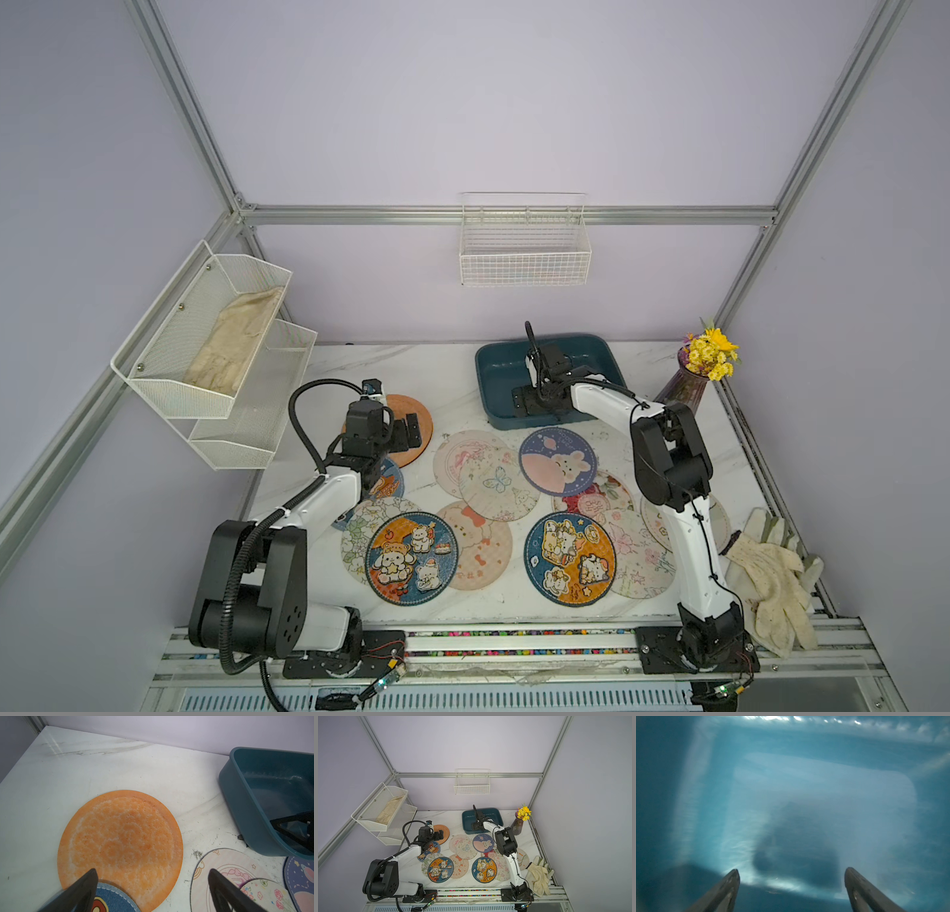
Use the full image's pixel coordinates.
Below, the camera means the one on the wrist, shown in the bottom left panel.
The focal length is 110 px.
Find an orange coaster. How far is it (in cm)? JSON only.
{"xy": [120, 838], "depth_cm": 20.0}
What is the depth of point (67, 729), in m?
0.309
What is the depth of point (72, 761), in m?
0.264
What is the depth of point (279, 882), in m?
0.217
